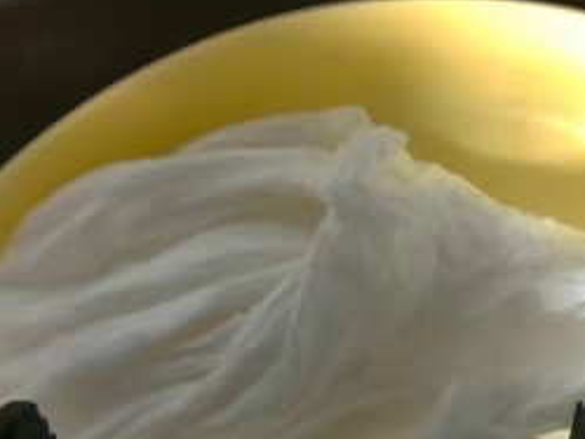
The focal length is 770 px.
Looking through the camera, point <386, 111> is about 0.12 metres away.
The range from the camera to point <196, 334> is 0.11 metres.
The distance from point <76, 95> to point <341, 346> is 0.07 metres.
In camera coordinates, point <71, 386> has a depth of 0.11 metres.
Point <90, 226> sits 0.11 metres from the camera.
The camera is separated from point <341, 346> by 0.11 metres.
